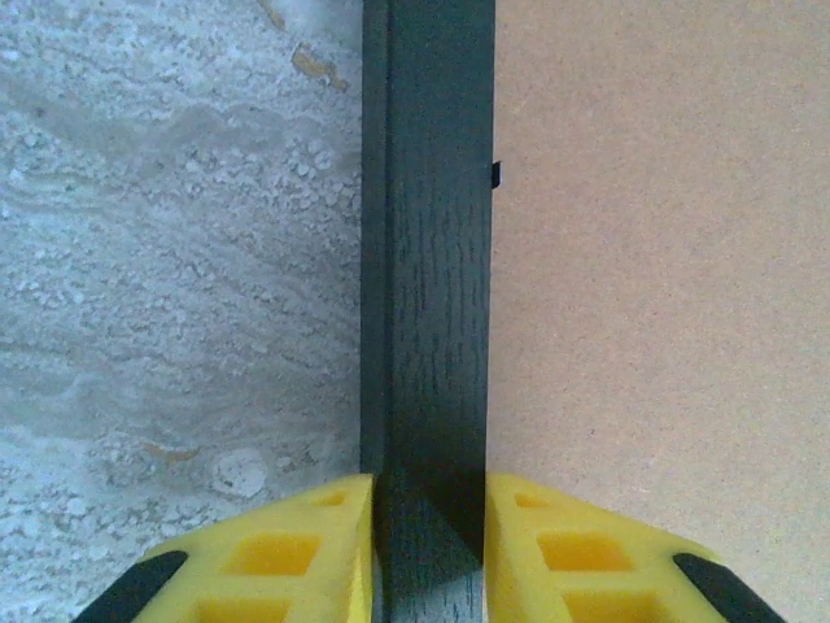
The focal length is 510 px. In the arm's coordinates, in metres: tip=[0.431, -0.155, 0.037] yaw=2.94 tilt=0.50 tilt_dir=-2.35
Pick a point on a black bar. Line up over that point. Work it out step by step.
Black bar: at (428, 48)
Spot straight below the gripper: (428, 503)
Error right in the picture ≈ -0.001 m
Error up in the picture ≈ 0.080 m
Picture right, in the arm's axes = (cos(yaw), sin(yaw)) = (cos(2.94), sin(2.94)) = (-0.980, 0.200)
Picture up, in the arm's axes = (-sin(yaw), cos(yaw)) = (-0.200, -0.980)
Move = error right × picture right + error up × picture up = -0.001 × (-0.980, 0.200) + 0.080 × (-0.200, -0.980) = (-0.015, -0.079) m
Target = tip + move = (0.431, -0.155) + (-0.015, -0.079) = (0.416, -0.234) m
Length of the move = √((-0.015)² + (-0.079)²) = 0.080 m
Lined up before the move (within 0.02 m)? 0.080 ≥ 0.02, so no
